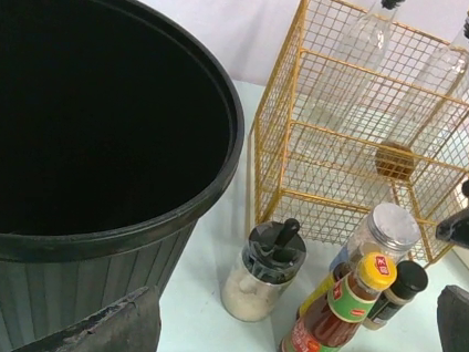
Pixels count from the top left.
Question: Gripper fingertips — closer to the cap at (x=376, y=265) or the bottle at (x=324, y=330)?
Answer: cap

